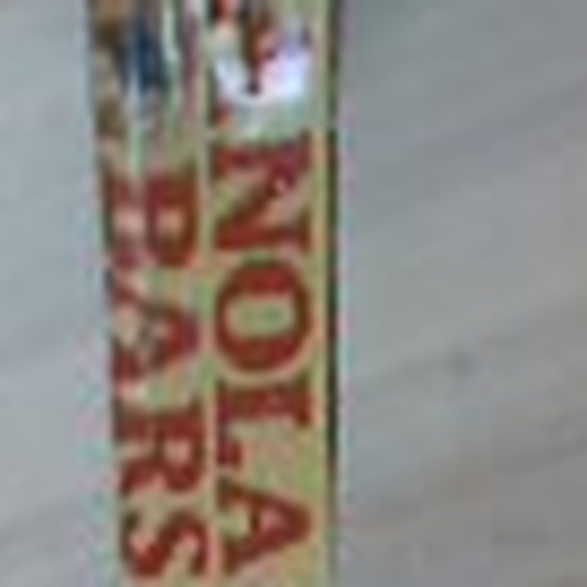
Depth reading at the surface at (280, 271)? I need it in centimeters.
14.2 cm.
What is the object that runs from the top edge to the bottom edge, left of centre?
It is a package of granola bars.
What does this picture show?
It shows a blurry close-up of a yellowish granola bar package with red lettering on a pale, grained surface.
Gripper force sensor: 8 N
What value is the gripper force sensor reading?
The gripper force sensor reads 8 N.
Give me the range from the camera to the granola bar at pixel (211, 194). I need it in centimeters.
13.9 cm.
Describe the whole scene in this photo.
A yellowish package with large red lettering lies on a pale surface with faint wood-like grain. The lettering runs sideways down the package, with "NOLA" and "BARS" readable, so it appears to be granola bars. The image is blurry and the package is cut off at the top and bottom.
